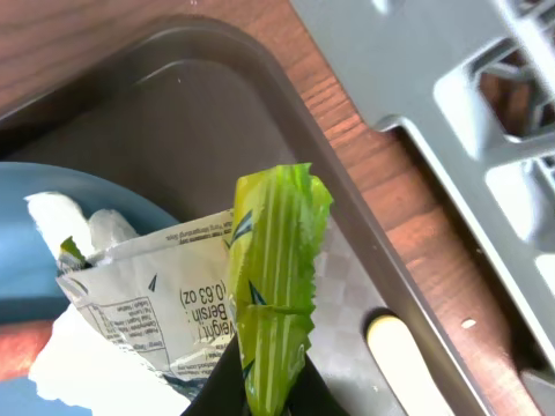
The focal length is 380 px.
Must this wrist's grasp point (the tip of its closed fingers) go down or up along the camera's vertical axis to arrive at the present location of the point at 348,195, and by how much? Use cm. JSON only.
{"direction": "up", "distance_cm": 4.0}

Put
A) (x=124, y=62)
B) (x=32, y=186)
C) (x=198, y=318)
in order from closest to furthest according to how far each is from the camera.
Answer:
(x=198, y=318) → (x=32, y=186) → (x=124, y=62)

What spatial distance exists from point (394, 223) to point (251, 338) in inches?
6.04

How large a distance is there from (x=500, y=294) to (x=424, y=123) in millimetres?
113

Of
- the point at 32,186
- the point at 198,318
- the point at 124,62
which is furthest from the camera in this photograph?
the point at 124,62

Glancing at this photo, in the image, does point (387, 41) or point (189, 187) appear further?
point (189, 187)

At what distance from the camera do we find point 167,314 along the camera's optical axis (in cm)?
12.4

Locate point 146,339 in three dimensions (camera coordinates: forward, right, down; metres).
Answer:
(0.128, -0.046, 0.046)

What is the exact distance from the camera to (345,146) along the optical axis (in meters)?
0.203

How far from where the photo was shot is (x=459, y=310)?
206 mm

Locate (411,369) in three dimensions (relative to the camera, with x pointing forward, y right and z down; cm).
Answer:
(19.3, 6.8, 8.2)

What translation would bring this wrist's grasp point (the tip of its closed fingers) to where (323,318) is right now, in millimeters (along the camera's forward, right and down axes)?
(99, 29, 23)

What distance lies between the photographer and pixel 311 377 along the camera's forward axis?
0.069 metres

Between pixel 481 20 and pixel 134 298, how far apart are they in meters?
0.145

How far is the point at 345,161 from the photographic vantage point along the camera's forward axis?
7.97 inches

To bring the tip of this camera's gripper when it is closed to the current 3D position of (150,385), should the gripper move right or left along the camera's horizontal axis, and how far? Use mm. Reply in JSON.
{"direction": "left", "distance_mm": 42}

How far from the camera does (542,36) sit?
4.38 inches

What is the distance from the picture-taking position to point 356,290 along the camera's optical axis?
0.197 metres

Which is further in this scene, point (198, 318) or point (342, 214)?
point (342, 214)

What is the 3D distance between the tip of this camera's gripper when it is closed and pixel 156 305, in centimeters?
4.7

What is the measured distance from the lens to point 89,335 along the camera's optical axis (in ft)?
0.469

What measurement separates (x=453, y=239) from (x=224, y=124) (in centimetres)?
13.9

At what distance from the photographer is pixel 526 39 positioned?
0.111 m

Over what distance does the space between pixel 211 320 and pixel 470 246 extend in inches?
6.20

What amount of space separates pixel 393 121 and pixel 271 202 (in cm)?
13.1

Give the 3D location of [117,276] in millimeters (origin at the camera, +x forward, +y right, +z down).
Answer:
(130, -57, 24)

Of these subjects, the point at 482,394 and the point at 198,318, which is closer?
the point at 198,318
